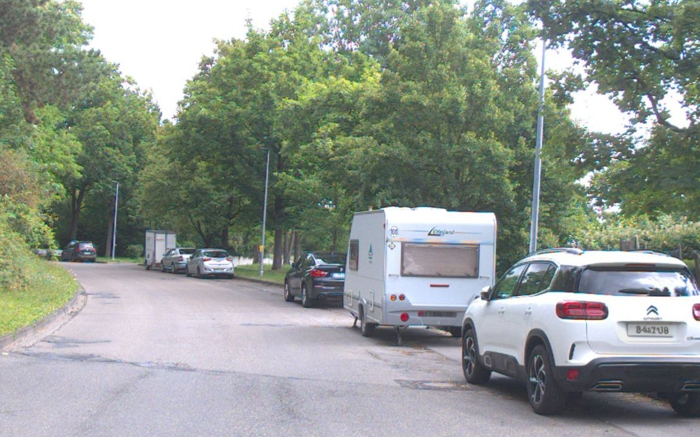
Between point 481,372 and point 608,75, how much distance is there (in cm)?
580

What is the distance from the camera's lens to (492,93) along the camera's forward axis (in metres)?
26.9

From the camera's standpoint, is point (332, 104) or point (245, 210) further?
point (245, 210)

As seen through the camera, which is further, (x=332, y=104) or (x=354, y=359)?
(x=332, y=104)

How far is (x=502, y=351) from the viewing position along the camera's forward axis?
455 inches

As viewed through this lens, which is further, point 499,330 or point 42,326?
point 42,326

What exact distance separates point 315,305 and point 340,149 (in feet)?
18.4

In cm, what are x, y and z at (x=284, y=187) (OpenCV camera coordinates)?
(-336, -151, 4962)

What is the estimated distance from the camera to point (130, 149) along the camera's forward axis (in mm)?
80037

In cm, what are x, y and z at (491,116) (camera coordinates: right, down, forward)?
(392, -269, 2685)

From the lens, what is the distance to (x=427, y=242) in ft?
58.9

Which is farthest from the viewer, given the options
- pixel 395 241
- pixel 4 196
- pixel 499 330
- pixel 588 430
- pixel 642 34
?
pixel 4 196

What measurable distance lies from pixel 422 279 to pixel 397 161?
1281 centimetres

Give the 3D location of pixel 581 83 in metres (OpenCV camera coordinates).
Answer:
(3.94, -2.18, 16.59)

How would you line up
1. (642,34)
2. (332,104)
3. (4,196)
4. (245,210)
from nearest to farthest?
(642,34)
(4,196)
(332,104)
(245,210)

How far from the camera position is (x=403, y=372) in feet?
45.5

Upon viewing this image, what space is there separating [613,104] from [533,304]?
6.95 meters

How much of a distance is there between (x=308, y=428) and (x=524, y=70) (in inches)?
811

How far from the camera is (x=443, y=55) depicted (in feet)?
92.2

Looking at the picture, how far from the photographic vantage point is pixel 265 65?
164 ft

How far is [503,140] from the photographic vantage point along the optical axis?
31.2 meters

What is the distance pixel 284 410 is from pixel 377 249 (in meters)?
9.03

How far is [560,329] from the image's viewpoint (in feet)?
32.0
